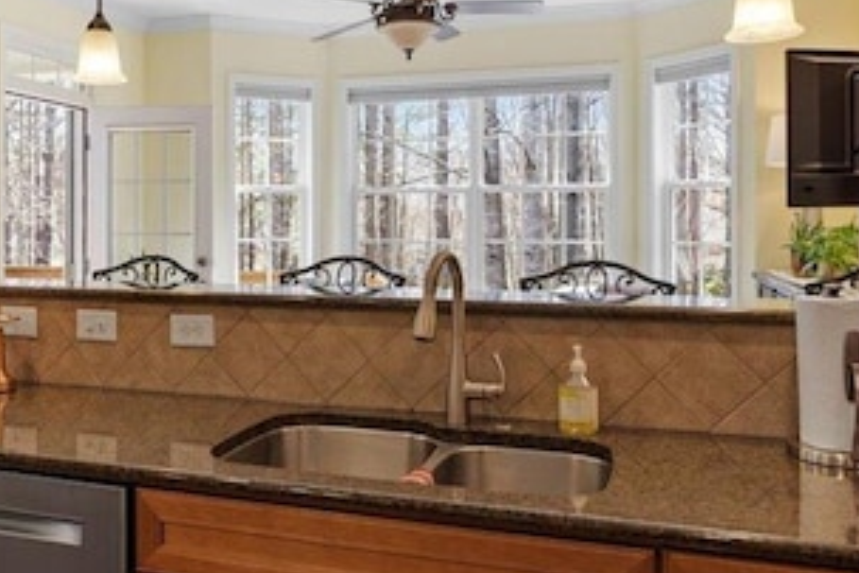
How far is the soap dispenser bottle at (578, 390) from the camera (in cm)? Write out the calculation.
Opposite edges: (578, 343), (578, 436)
Real size ≈ 19.1 cm
Apparent size = 436 - 343 = 93 px
Focal length ≈ 910 px
Distance from the camera = focal length × real size / apparent size = 910 × 19.1 / 93 = 186.9 cm
